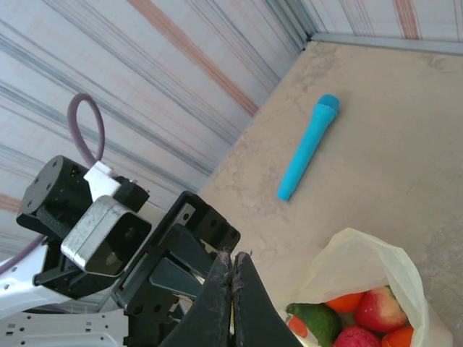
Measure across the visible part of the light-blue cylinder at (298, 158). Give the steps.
Physical size ≈ 23.2 cm
Edges: (277, 196), (334, 95)
Size in pixels = √((334 - 277)² + (196 - 95)²) = 116 px
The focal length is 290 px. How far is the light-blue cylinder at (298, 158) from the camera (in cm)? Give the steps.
Distance = focal length · physical size / size in pixels = 290 · 23.2 / 116 = 58.0 cm
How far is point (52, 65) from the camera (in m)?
0.561
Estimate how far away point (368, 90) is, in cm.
56.9
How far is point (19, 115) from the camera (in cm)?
56.8
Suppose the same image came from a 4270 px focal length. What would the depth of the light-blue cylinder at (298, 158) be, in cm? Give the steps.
Distance = focal length · physical size / size in pixels = 4270 · 23.2 / 116 = 854.0 cm
